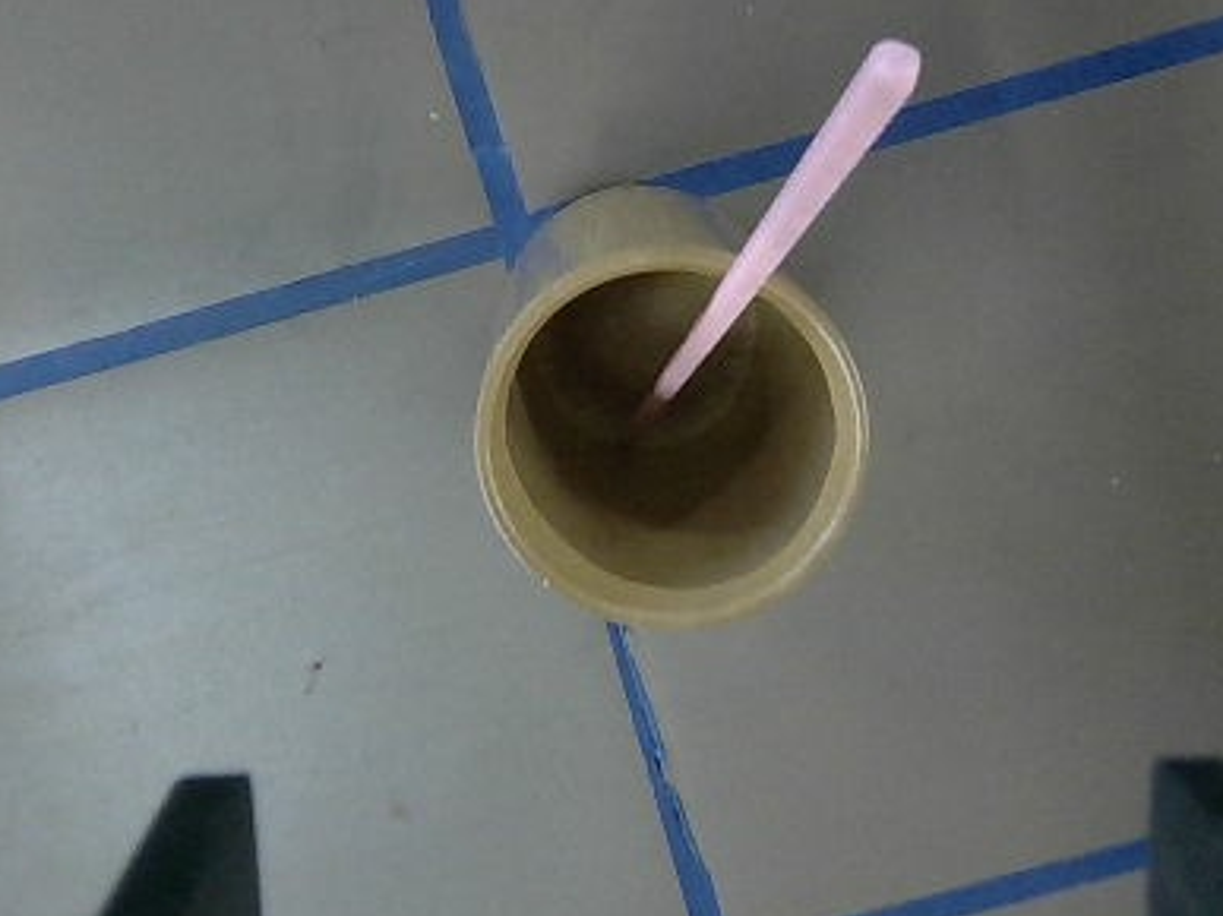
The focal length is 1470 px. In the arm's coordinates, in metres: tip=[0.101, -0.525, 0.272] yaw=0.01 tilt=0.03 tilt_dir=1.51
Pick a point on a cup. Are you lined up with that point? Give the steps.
Cup: pixel (693, 513)
Spot straight below the gripper: (627, 400)
Gap right in the image ≈ 0.015 m
Gap up in the image ≈ -0.019 m
Image right, in the arm's axes = (cos(yaw), sin(yaw)) = (cos(0.01), sin(0.01)) = (1.000, 0.010)
Image up, in the arm's axes = (-sin(yaw), cos(yaw)) = (-0.010, 1.000)
Move = gap right × image right + gap up × image up = 0.015 × (1.000, 0.010) + (-0.019) × (-0.010, 1.000) = (0.015, -0.019) m
New position = tip + move = (0.101, -0.525) + (0.015, -0.019) = (0.116, -0.544) m
Length of the move = √(0.015² + (-0.019)²) = 0.024 m
Lined up (within 0.02 m)? 0.024 ≥ 0.02, so no
